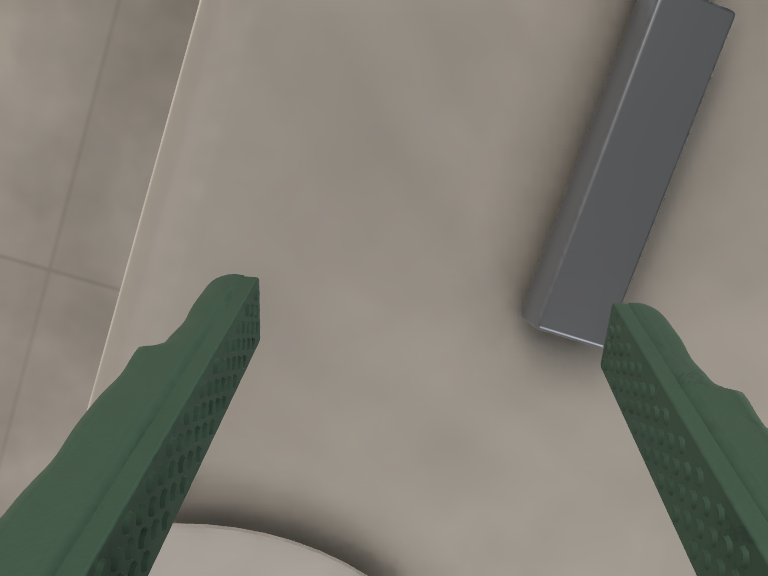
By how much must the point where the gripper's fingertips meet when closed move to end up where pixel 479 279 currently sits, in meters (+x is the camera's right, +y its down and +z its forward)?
(0.023, -0.011, 0.091)

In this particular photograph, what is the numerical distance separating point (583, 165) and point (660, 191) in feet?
0.09

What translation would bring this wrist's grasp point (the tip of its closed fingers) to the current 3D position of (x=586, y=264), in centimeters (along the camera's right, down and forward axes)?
(5.8, -1.6, 7.5)

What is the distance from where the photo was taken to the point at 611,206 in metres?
0.24

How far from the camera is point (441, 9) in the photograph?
0.24 m

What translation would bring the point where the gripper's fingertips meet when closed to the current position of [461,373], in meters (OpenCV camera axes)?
(0.018, 0.024, 0.097)

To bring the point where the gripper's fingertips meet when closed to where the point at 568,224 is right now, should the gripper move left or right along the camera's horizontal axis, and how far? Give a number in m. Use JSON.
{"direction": "right", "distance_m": 0.052}

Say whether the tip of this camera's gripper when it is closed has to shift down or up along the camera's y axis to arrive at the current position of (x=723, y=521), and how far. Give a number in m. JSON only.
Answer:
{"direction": "down", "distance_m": 0.025}

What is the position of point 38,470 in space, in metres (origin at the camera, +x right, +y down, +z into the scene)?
(-0.508, 0.269, 1.048)

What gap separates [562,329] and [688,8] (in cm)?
11.2

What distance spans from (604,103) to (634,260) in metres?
0.06

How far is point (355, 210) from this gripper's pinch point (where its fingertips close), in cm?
9.0

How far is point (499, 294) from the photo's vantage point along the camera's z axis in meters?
0.26

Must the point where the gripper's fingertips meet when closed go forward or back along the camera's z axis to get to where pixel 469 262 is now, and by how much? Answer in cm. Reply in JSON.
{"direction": "forward", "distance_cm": 8.9}

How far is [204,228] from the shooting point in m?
0.24

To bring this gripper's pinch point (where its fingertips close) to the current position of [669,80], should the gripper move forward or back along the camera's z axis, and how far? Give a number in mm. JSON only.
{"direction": "forward", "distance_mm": 66}

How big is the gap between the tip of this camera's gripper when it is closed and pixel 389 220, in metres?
0.09

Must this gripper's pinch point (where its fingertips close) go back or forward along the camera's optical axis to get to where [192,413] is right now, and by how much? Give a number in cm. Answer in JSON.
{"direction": "back", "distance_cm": 5.1}

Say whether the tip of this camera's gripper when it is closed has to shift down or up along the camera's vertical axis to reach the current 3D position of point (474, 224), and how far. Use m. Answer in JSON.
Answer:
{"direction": "up", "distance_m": 0.031}

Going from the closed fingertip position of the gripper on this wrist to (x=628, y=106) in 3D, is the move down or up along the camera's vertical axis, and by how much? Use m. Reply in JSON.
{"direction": "up", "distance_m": 0.067}
